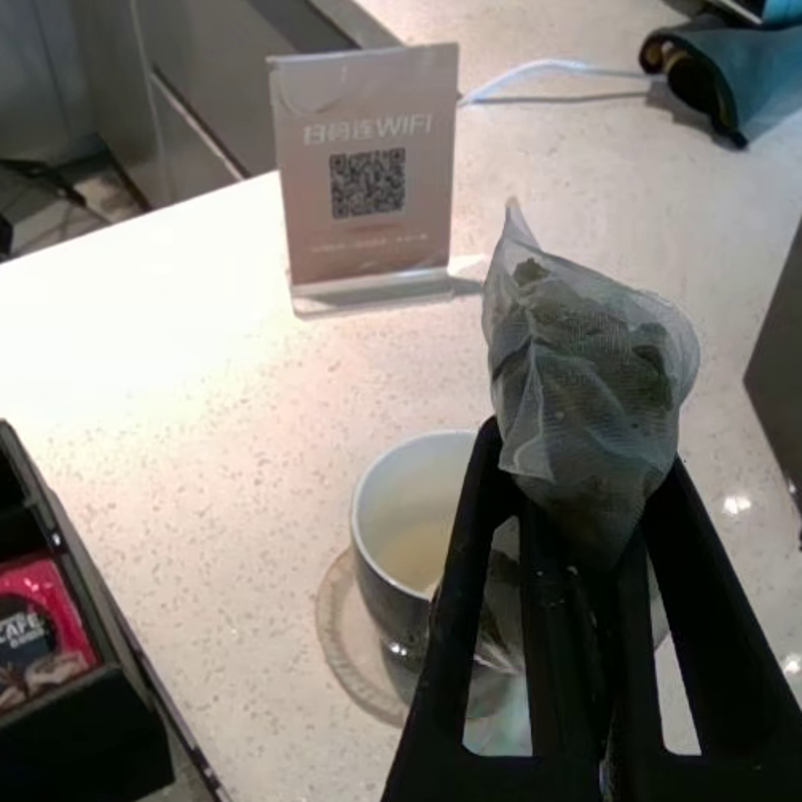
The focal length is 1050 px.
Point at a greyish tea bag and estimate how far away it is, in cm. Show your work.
Position in the image: (362, 102)
Endpoints: (283, 186), (452, 172)
Apparent size = √((452 − 283)² + (186 − 172)²) = 170 px
True size ≈ 9.7 cm
Depth = focal length × true size ÷ apparent size = 1050 × 9.7 ÷ 170 = 59.9 cm
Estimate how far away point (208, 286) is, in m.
0.651
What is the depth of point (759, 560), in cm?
55.3
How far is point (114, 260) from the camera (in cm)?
65.8
